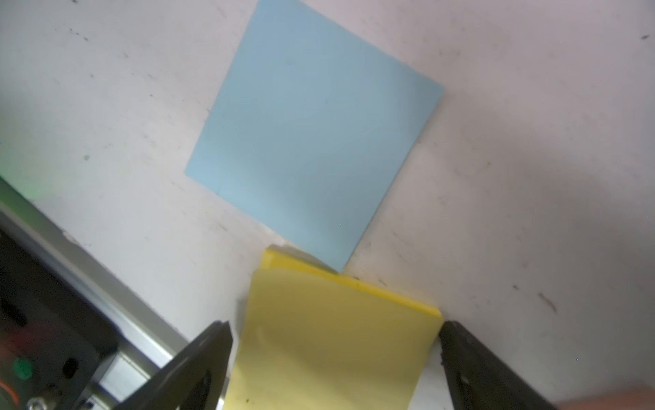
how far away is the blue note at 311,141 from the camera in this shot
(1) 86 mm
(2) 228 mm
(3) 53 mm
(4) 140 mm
1
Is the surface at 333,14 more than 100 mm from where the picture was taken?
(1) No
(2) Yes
1
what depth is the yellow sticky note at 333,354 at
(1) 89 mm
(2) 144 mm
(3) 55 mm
1
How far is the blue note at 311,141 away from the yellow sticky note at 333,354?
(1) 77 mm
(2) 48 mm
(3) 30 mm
1
